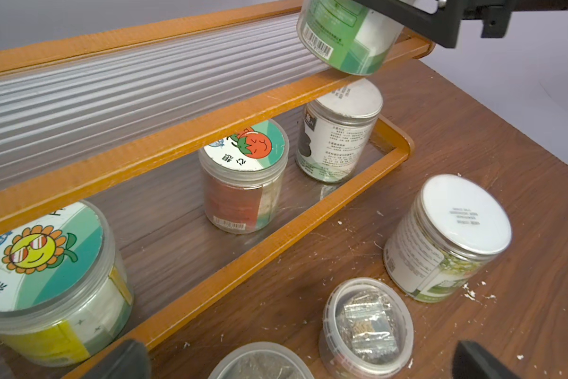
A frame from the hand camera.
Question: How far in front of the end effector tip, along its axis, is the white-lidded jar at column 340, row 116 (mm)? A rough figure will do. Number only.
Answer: 252

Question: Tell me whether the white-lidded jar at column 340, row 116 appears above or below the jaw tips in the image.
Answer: above

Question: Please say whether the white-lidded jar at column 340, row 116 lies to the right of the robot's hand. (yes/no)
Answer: yes

